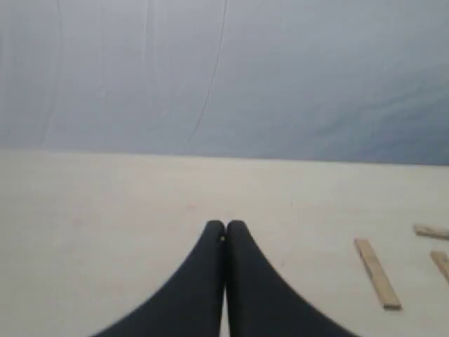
If I wanted my jaws lined up with the stick at column 377, row 273, how far would I slide sideways? (in cm) Just the number. Count left as positive. -18.8
How far forward of the tool tip is the stick at column 377, row 273, along the tool axis? (in cm) Just the number. 25.0
